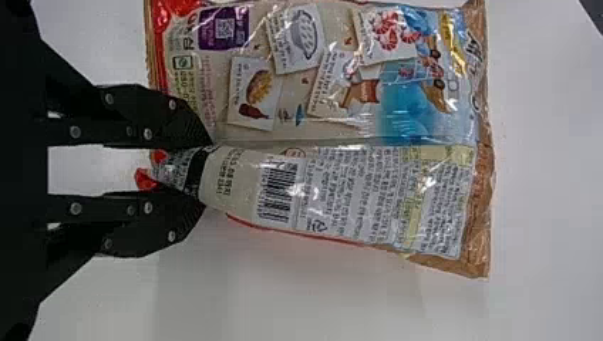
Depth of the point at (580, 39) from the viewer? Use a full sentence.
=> In this image, the depth of the point at (580, 39) is roughly 355 mm.
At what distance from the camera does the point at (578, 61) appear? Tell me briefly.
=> The depth of the point at (578, 61) is 340 mm.
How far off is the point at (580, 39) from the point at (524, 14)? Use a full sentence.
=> The straight-line distance between the point at (524, 14) and the point at (580, 39) is 71 mm.
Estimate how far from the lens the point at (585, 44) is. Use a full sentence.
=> By my estimate, the point at (585, 44) is 352 mm from the camera.
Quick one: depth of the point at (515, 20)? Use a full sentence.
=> The distance from the camera to the point at (515, 20) comes out to 349 mm.
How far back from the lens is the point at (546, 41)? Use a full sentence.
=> From the viewpoint of this photo, the point at (546, 41) is 344 mm away.
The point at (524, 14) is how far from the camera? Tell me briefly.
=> The point at (524, 14) is at a depth of 354 mm.
